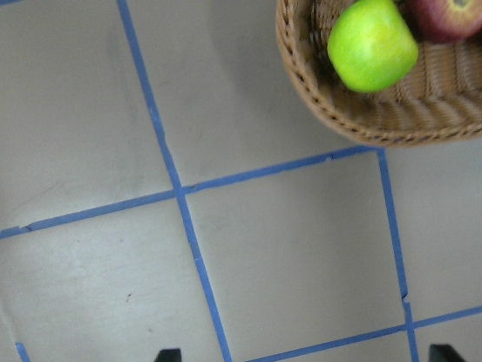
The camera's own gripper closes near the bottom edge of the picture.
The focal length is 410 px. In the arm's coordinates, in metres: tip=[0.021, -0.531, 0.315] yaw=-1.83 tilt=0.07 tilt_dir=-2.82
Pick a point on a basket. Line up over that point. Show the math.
Basket: pixel (469, 89)
Going straight down, the gripper lands at: (272, 212)
Offset right in the image ≈ 0.216 m
Offset up in the image ≈ 0.134 m
Image right, in the arm's axes = (cos(yaw), sin(yaw)) = (cos(-1.83), sin(-1.83)) = (-0.256, -0.967)
Image up, in the arm's axes = (-sin(yaw), cos(yaw)) = (0.967, -0.256)
Move = offset right · image right + offset up · image up = 0.216 · (-0.256, -0.967) + 0.134 · (0.967, -0.256) = (0.074, -0.243) m
Goal = tip + move = (0.021, -0.531) + (0.074, -0.243) = (0.095, -0.774) m
Length of the move = √(0.074² + (-0.243)²) = 0.254 m
Lined up before moving (within 0.02 m)? 0.254 ≥ 0.02, so no
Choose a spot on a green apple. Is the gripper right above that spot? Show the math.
Green apple: pixel (372, 48)
Going straight down, the gripper lands at: (272, 212)
Offset right in the image ≈ 0.089 m
Offset up in the image ≈ 0.162 m
Image right, in the arm's axes = (cos(yaw), sin(yaw)) = (cos(-1.83), sin(-1.83)) = (-0.256, -0.967)
Image up, in the arm's axes = (-sin(yaw), cos(yaw)) = (0.967, -0.256)
Move = offset right · image right + offset up · image up = 0.089 · (-0.256, -0.967) + 0.162 · (0.967, -0.256) = (0.134, -0.128) m
Goal = tip + move = (0.021, -0.531) + (0.134, -0.128) = (0.155, -0.659) m
Length of the move = √(0.134² + (-0.128)²) = 0.185 m
Lined up (within 0.02 m)? 0.185 ≥ 0.02, so no
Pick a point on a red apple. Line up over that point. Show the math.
Red apple: pixel (444, 21)
Going straight down, the gripper lands at: (272, 212)
Offset right in the image ≈ 0.155 m
Offset up in the image ≈ 0.186 m
Image right, in the arm's axes = (cos(yaw), sin(yaw)) = (cos(-1.83), sin(-1.83)) = (-0.256, -0.967)
Image up, in the arm's axes = (-sin(yaw), cos(yaw)) = (0.967, -0.256)
Move = offset right · image right + offset up · image up = 0.155 · (-0.256, -0.967) + 0.186 · (0.967, -0.256) = (0.140, -0.198) m
Goal = tip + move = (0.021, -0.531) + (0.140, -0.198) = (0.161, -0.729) m
Length of the move = √(0.140² + (-0.198)²) = 0.242 m
Lined up before moving (within 0.02 m)? 0.242 ≥ 0.02, so no
